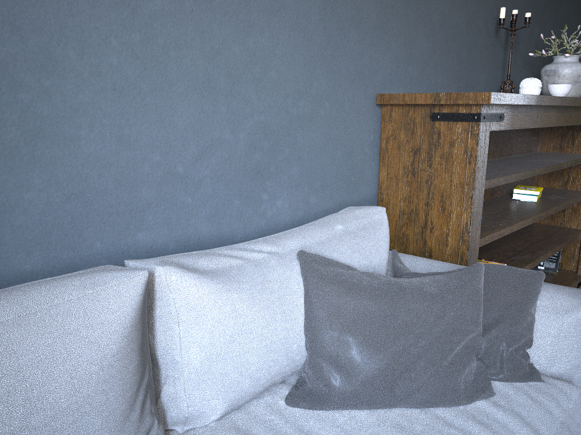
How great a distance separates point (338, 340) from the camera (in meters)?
1.16

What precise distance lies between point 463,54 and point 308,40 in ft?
3.77

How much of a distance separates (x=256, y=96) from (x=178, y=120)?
0.29m

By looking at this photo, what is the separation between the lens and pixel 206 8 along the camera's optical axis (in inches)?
54.3

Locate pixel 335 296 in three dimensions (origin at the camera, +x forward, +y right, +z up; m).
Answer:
(1.20, 0.11, -0.19)

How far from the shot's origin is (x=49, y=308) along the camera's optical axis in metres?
0.89

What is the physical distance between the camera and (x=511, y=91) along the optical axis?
2.60 meters

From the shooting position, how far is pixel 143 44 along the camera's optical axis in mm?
1264

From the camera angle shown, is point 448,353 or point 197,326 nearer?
point 197,326

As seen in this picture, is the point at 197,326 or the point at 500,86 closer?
the point at 197,326

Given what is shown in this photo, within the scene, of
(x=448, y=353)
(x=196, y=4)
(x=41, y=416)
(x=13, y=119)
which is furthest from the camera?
(x=196, y=4)

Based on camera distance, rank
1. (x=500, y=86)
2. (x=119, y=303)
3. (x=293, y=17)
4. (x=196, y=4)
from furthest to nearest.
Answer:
(x=500, y=86), (x=293, y=17), (x=196, y=4), (x=119, y=303)

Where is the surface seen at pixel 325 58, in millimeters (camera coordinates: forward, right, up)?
(1764, 123, 550)

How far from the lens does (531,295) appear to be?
1386 millimetres

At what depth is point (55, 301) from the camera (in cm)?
90

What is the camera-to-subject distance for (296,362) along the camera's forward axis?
1237mm

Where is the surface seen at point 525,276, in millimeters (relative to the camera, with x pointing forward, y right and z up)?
(1424, 661, -167)

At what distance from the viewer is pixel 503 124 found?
191 centimetres

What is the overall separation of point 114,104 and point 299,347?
738mm

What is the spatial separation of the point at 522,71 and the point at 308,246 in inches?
92.8

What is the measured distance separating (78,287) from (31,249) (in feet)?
0.89

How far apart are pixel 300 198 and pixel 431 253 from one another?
0.58 m

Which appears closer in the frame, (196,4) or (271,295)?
(271,295)
